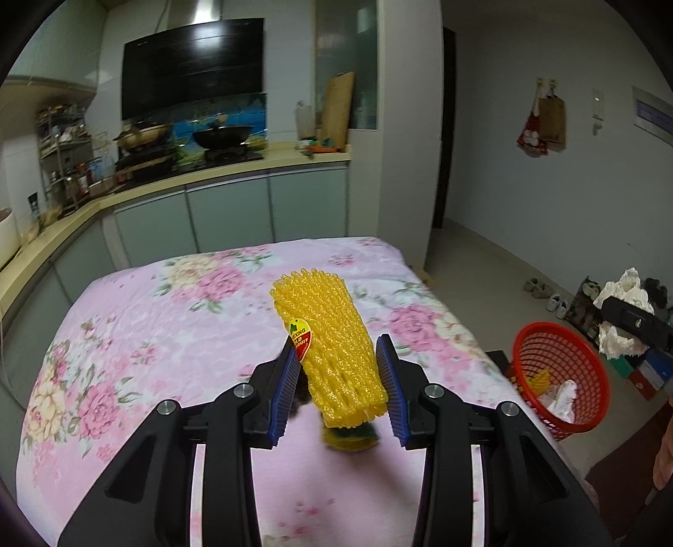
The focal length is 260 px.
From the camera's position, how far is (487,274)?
1708 mm

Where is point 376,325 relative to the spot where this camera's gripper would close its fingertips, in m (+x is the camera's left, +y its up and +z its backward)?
(-0.051, -0.023, -0.187)

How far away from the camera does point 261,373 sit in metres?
0.084

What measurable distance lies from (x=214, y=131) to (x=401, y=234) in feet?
3.210

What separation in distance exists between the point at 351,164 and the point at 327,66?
2.200ft

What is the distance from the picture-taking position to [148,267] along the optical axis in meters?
0.409

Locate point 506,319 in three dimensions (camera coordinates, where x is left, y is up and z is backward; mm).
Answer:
(-1017, -241, -1293)

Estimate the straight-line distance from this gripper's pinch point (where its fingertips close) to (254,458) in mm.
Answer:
147

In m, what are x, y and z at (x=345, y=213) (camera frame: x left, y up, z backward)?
(-0.053, 0.333, -1.293)

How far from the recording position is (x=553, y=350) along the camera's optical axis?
326 millimetres

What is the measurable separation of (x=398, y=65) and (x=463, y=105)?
5.056 feet

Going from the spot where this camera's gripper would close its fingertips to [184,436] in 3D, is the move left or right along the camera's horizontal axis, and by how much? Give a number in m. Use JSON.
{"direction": "left", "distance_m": 0.045}

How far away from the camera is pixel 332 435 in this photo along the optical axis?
0.177 metres

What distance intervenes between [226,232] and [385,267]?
884mm

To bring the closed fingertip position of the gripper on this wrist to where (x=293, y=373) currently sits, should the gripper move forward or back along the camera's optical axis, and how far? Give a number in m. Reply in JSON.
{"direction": "back", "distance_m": 0.036}

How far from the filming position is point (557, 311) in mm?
1282

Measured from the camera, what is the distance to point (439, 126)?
0.922 metres

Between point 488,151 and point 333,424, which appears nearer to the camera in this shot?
point 333,424

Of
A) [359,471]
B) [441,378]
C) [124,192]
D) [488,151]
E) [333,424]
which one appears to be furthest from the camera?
[488,151]

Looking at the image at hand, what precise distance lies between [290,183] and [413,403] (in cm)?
114.6

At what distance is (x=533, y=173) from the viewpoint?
4.610 feet

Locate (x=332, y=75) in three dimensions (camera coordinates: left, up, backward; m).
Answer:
(0.014, 1.104, -1.084)

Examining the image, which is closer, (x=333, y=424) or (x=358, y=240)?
(x=333, y=424)

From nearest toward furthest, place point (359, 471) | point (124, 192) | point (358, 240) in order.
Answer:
1. point (359, 471)
2. point (358, 240)
3. point (124, 192)

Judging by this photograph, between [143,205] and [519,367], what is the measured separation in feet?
4.185

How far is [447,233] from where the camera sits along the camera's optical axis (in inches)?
90.53

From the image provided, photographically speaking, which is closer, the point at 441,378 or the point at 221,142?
the point at 441,378
